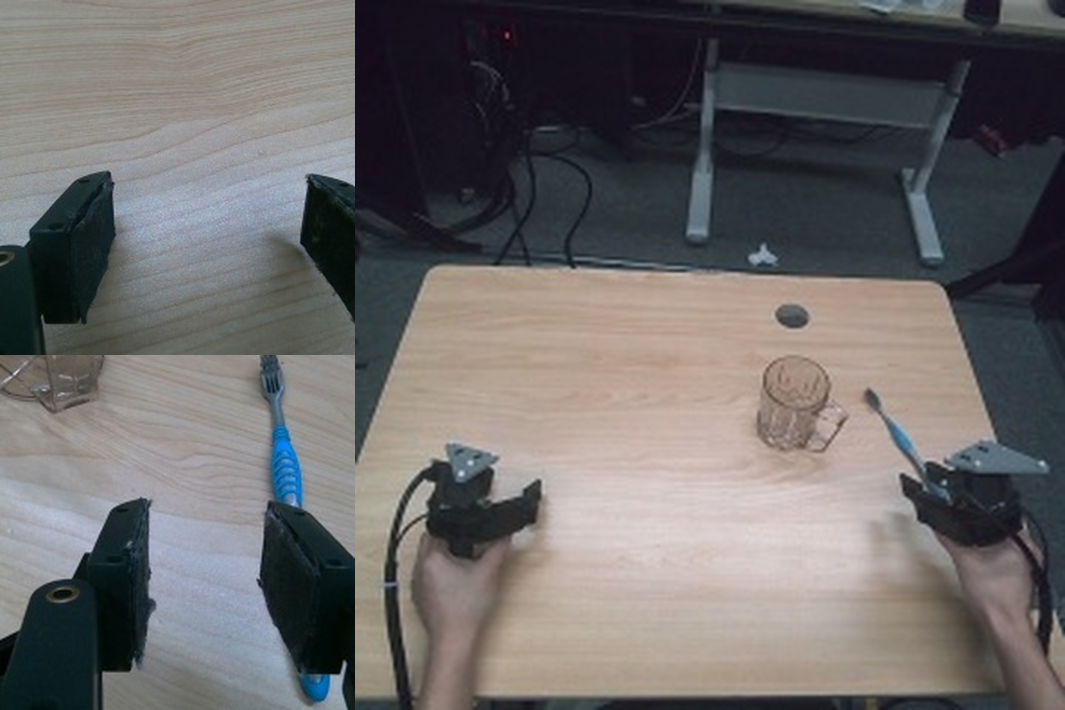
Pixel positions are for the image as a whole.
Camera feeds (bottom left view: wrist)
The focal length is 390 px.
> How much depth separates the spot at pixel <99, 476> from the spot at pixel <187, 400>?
3.0 centimeters
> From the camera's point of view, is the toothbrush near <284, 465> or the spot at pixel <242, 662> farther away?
the toothbrush near <284, 465>
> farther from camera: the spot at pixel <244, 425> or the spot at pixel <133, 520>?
the spot at pixel <244, 425>
